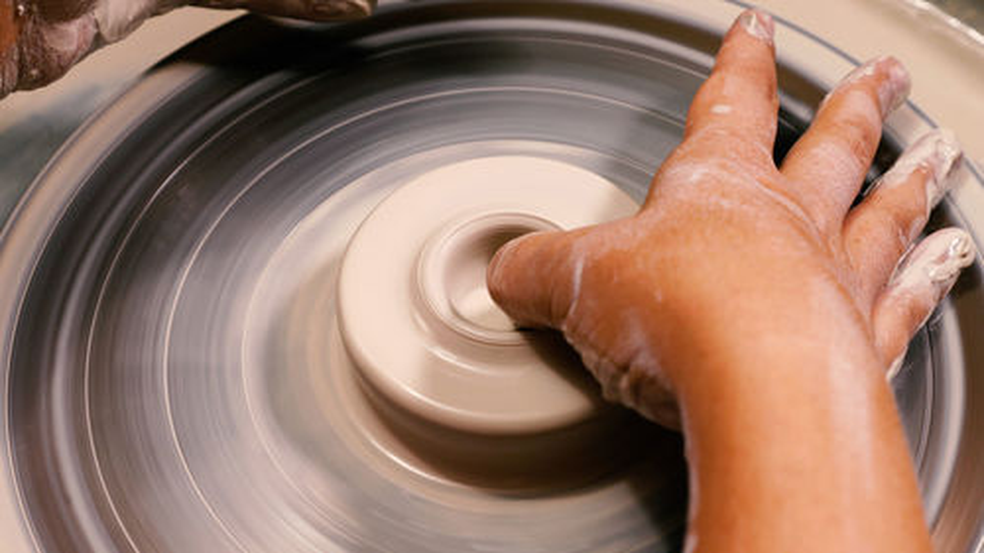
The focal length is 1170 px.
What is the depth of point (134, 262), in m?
0.403
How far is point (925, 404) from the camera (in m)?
0.366
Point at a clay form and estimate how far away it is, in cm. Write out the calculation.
Pixel: (449, 302)
Endpoints: (441, 424), (489, 160)
Span in pixels = √((489 - 441)² + (424 - 160)²) = 268 px
Physical span ≈ 8.5 cm
Distance = focal length · physical span / span in pixels = 1170 · 8.5 / 268 = 37.1 cm
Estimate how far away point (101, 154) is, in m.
0.426
